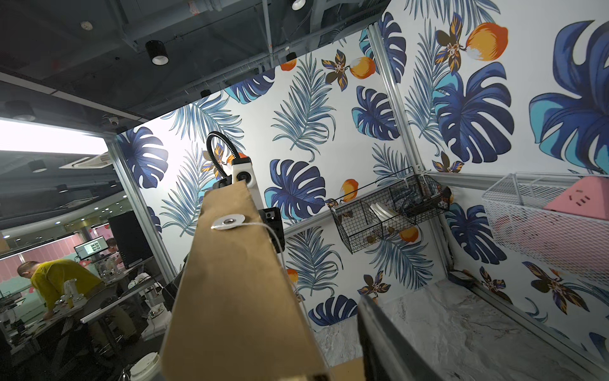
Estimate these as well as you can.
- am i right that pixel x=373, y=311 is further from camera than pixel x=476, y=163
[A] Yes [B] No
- B
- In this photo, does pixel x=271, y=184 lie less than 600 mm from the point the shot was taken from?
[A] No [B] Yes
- A
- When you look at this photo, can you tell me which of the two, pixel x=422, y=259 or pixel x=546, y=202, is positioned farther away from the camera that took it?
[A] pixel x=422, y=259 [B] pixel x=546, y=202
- A
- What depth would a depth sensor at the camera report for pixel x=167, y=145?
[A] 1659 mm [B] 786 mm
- B
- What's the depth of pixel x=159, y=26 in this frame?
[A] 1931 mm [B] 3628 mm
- A
